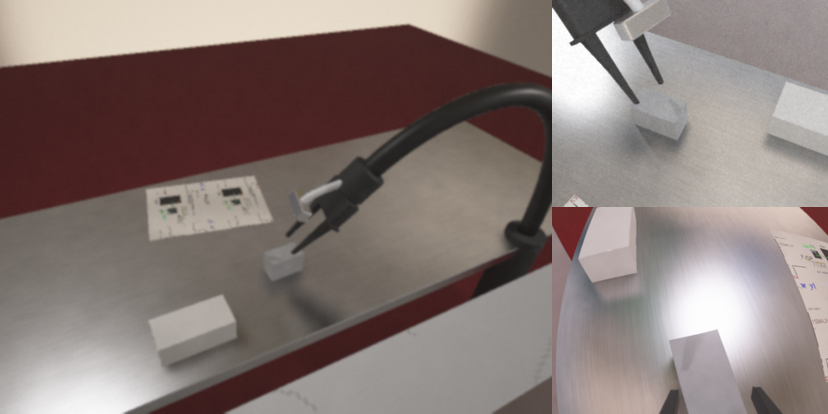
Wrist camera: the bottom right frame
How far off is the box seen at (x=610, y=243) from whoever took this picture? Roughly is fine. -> Approximately 18 centimeters.
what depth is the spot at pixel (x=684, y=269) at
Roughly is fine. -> Approximately 23 centimeters.
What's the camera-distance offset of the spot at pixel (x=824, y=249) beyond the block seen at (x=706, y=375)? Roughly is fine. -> Approximately 17 centimeters.
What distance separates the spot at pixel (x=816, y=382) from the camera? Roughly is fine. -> Approximately 16 centimeters.
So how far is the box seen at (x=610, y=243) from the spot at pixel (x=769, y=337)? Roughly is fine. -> Approximately 22 centimeters.
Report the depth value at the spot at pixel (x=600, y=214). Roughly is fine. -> Approximately 22 centimeters.
